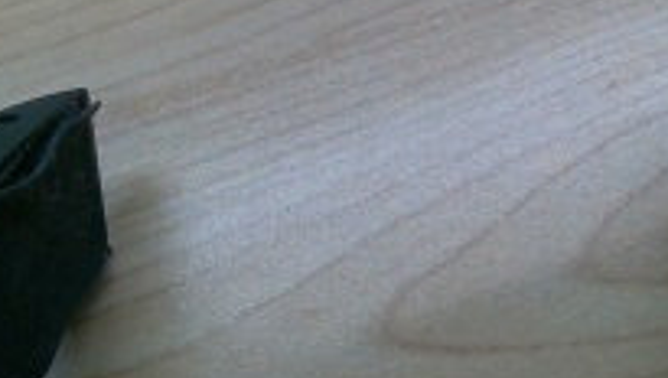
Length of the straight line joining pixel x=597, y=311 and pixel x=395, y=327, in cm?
2.7
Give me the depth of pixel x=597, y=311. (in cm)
9.5
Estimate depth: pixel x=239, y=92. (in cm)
10.7
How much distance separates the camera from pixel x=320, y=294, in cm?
9.7
